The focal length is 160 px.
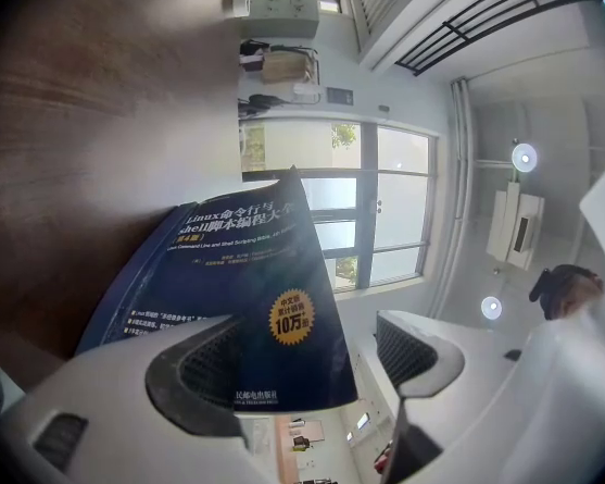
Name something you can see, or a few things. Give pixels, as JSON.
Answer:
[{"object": "blue cover", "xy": [247, 280]}]

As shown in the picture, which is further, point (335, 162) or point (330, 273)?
point (330, 273)

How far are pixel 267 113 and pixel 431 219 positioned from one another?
415.9 centimetres

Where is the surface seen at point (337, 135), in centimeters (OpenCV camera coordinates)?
(61.4, -191.3, 255.6)

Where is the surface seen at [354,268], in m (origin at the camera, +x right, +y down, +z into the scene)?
(1.124, 0.575, 3.434)

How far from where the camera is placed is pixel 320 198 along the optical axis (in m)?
2.889

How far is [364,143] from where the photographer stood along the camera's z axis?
2624mm

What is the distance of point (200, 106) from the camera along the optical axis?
262mm

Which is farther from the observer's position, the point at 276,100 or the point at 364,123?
the point at 364,123

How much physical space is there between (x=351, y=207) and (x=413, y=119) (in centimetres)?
219.4

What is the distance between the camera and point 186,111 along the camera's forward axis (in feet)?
0.711

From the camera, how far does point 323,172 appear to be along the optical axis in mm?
2726

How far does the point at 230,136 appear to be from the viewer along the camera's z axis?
497mm

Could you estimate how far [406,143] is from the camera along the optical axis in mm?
2714

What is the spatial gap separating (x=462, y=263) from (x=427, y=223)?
1.510 meters

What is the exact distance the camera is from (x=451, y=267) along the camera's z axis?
3082 millimetres

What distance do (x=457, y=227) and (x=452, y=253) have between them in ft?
2.073

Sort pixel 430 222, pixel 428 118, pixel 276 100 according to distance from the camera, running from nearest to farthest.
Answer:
pixel 276 100
pixel 428 118
pixel 430 222
